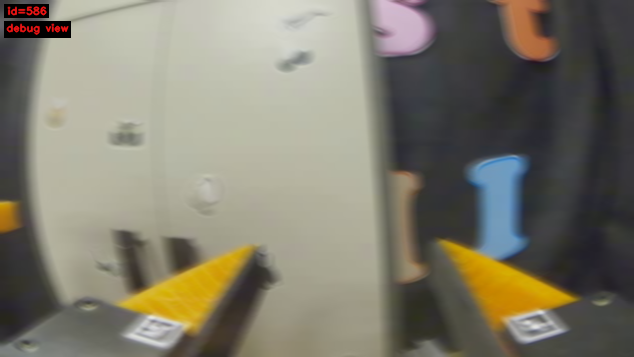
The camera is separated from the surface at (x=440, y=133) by 67.3 cm.
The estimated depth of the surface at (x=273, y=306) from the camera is 35.9 cm.
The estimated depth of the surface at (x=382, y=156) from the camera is 33.9 cm.
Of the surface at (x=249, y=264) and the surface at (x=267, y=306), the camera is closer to the surface at (x=249, y=264).
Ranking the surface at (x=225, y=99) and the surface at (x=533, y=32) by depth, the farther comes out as the surface at (x=533, y=32).
